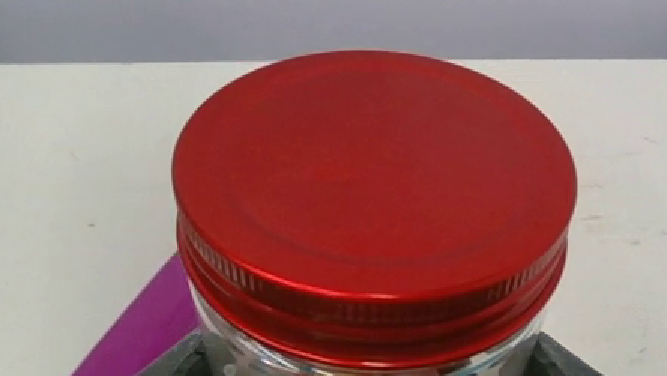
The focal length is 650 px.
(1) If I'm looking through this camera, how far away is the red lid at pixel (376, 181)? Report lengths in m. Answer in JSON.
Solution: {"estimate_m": 0.09}
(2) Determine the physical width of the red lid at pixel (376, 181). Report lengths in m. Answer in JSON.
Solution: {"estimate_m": 0.05}
